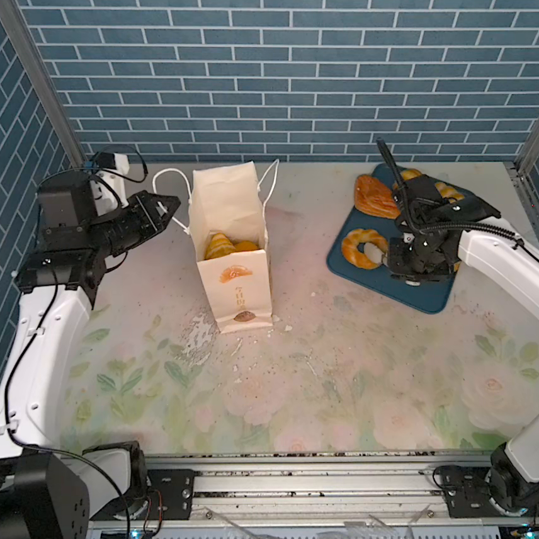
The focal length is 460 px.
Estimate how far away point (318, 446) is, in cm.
80.2
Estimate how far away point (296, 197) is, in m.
1.183
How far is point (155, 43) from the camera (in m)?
1.015
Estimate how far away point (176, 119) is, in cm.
118.4
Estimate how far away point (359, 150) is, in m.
1.261
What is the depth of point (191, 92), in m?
1.116
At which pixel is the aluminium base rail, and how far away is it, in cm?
(206, 516), 73.5 cm
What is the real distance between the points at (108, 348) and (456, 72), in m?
0.961
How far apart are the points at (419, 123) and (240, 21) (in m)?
0.517
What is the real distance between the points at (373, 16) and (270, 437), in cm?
84.1
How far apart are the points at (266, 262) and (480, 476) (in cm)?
49.8
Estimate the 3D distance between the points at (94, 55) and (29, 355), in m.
0.776
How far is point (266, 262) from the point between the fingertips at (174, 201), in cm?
18.3
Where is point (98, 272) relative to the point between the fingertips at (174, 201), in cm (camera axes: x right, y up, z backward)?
-4.7, -9.0, 19.8
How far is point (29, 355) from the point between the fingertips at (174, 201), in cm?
35.6
